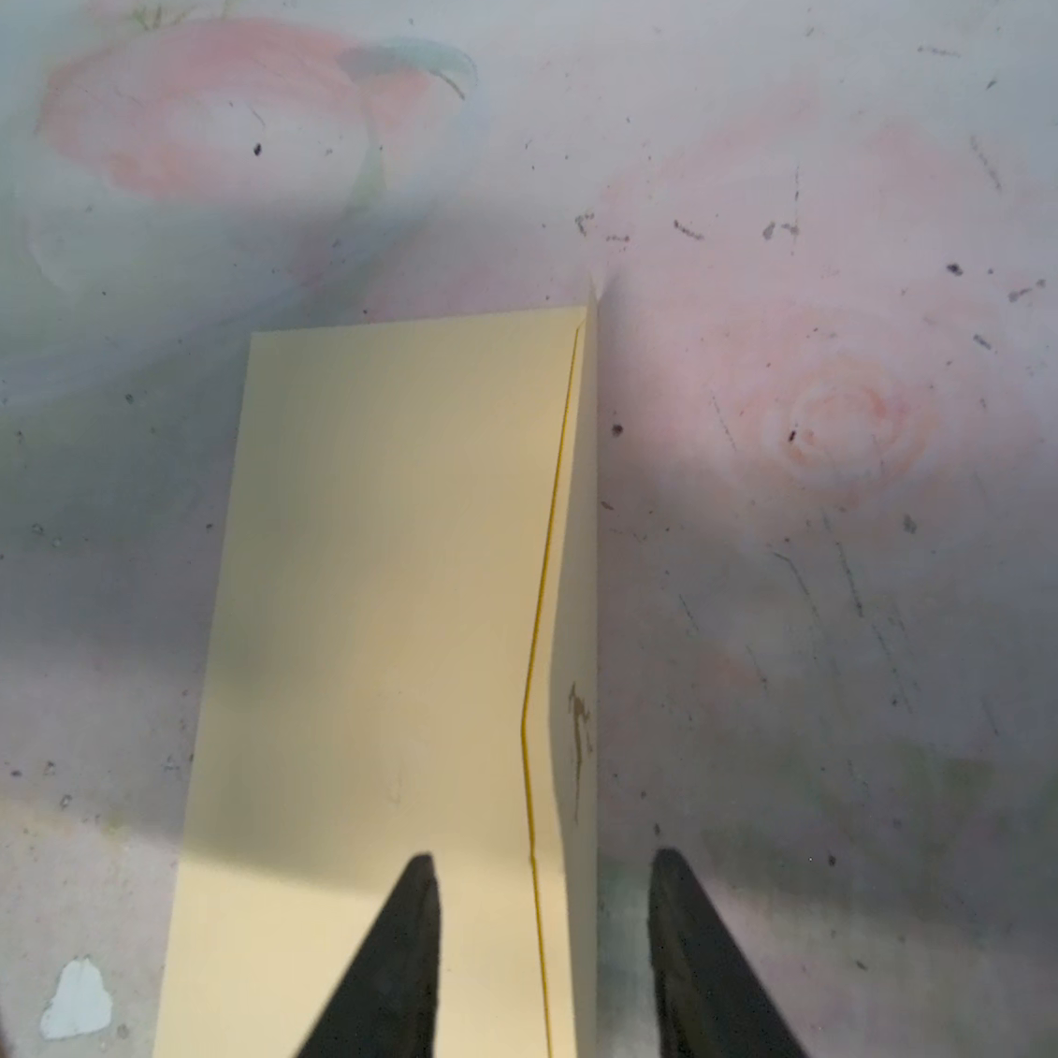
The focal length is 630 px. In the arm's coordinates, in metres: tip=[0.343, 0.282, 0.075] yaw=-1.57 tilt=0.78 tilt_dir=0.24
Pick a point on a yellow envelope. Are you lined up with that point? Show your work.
Yellow envelope: pixel (398, 693)
Where the gripper would land if lowered straight down: (586, 825)
Offset right in the picture ≈ -0.049 m
Offset up in the picture ≈ 0.028 m
Picture right, in the arm's axes = (cos(yaw), sin(yaw)) = (cos(-1.57), sin(-1.57)) = (0.001, -1.000)
Picture up, in the arm's axes = (-sin(yaw), cos(yaw)) = (1.000, 0.001)
Move = offset right * picture right + offset up * picture up = -0.049 * (0.001, -1.000) + 0.028 * (1.000, 0.001) = (0.028, 0.049) m
Goal = tip + move = (0.343, 0.282) + (0.028, 0.049) = (0.371, 0.331) m
Distance to move = sqrt(0.028^2 + 0.049^2) = 0.056 m
Lined up (within 0.02 m)? 0.056 >= 0.02, so no
